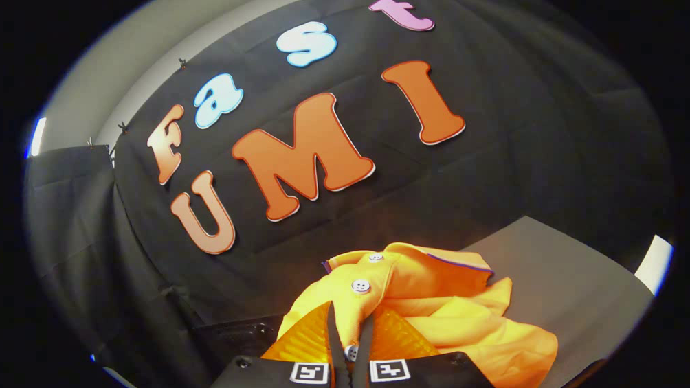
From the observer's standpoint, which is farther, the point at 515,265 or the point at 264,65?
the point at 264,65

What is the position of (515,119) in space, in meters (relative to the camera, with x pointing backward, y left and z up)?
(-0.542, -0.548, 0.294)

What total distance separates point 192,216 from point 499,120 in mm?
1162

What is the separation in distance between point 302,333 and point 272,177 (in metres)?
0.628

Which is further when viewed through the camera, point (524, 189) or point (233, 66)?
point (233, 66)

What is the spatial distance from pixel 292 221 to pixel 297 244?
8.3cm

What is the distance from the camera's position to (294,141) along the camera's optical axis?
65.1cm

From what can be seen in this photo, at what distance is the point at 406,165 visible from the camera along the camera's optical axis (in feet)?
1.997

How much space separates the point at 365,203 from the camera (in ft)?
2.072

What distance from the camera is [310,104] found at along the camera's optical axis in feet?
2.091

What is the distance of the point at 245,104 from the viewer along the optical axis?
0.677m

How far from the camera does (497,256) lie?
0.210 m

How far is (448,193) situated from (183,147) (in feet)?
3.227

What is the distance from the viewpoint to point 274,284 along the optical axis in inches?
27.38

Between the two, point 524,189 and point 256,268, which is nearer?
point 524,189

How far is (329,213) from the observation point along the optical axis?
65.0 centimetres

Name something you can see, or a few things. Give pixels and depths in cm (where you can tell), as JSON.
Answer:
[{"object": "orange shirt", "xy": [427, 305], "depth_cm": 12.7}, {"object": "black cloth wall", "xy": [524, 161], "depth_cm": 54.7}, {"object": "grey desk", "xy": [557, 278]}]

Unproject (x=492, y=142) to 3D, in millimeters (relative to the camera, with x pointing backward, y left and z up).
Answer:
(-563, -442, 190)
